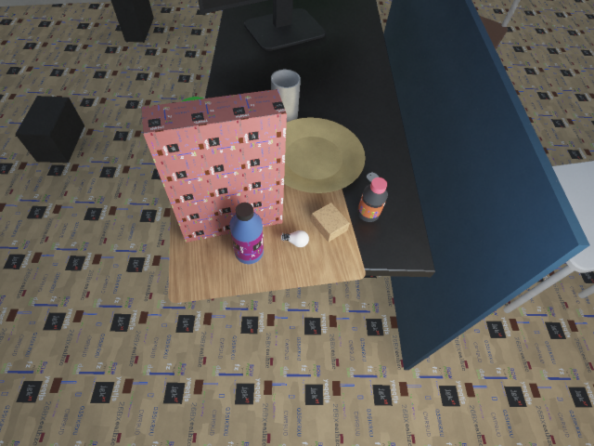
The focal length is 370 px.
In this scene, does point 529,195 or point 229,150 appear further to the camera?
point 529,195

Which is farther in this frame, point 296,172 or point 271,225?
point 296,172

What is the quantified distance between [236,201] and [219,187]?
5.4 cm

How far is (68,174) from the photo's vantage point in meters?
1.910

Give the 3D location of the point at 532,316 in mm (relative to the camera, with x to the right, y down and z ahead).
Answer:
(1026, 407, 1631)

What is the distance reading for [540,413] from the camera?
142.2 cm

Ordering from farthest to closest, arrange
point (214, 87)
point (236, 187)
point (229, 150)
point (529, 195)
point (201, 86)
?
point (201, 86), point (214, 87), point (529, 195), point (236, 187), point (229, 150)

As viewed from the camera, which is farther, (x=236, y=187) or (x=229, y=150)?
(x=236, y=187)

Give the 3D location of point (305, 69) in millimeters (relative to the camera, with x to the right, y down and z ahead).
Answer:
(25, -441, 1074)

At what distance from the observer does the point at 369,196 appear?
0.741 meters

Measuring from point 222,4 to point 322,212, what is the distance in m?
0.675

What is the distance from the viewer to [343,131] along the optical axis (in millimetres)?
921

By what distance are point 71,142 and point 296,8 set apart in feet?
4.661

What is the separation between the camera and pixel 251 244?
67.0 cm

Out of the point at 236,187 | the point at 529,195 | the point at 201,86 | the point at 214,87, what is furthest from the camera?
the point at 201,86

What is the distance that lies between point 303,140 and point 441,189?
526 mm

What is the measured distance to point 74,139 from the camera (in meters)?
1.996

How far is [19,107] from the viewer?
7.052 feet

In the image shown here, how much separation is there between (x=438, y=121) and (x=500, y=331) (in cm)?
95.9

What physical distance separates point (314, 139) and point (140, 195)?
49.37 inches

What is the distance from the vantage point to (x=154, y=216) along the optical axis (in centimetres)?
180.0

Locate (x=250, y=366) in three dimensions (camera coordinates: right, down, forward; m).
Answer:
(-0.182, 0.558, 1.455)

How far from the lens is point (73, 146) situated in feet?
6.527
